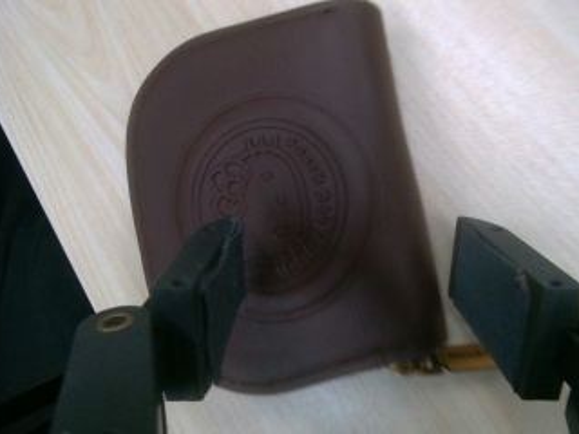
Operator: Please determine how far apart the brown pouch @ (283, 190) and the spot at (71, 150) are. [centimeters] Leave out the unit.
Robot: 11.2
Operator: Please determine how far apart the spot at (332, 344) and the table @ (563, 116) are. [centimeters] Leave out the unit.
Robot: 9.4
Operator: Please determine how far apart the spot at (359, 416) and the spot at (370, 254) are. [centimeters] Leave out the unit.
Robot: 5.9
Operator: Please determine how far apart the spot at (105, 398) and the spot at (525, 328) are. [centimeters] Leave out the unit.
Robot: 6.6
Operator: Depth of the brown pouch @ (283, 190) from the viewer? [centimeters] Leave out the unit.
Robot: 12.3
Operator: Depth to the spot at (370, 254), please. [centimeters] Leave out the unit.
Robot: 11.6
Operator: Please report the distance between the lens and the spot at (525, 328). [centimeters] Leave out the unit.
Robot: 6.6
